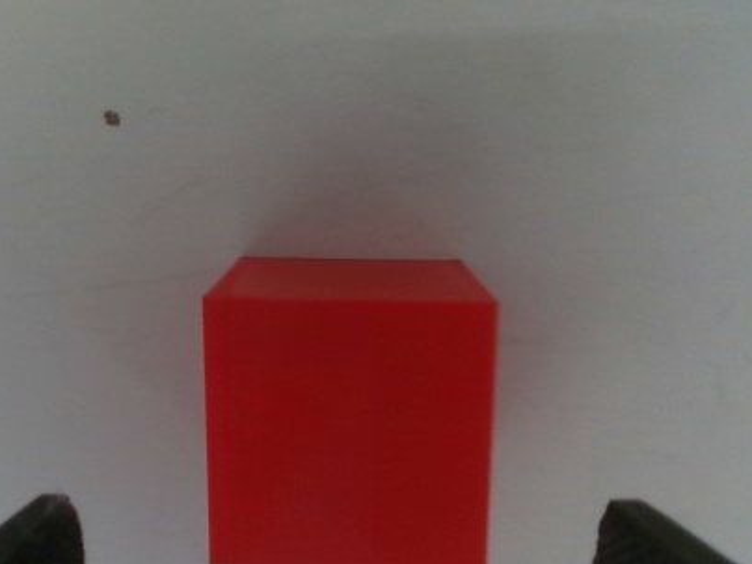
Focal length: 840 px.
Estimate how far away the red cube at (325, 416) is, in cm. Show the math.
Physical size ≈ 4.5 cm
Endpoints: (206, 415), (492, 419)
Size in the image = √((492 - 206)² + (419 - 415)²) = 286 px
Distance from the camera = focal length × physical size / size in the image = 840 × 4.5 / 286 = 13.2 cm
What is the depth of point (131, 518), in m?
0.196
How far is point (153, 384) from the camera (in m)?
0.189
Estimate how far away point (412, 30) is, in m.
0.171
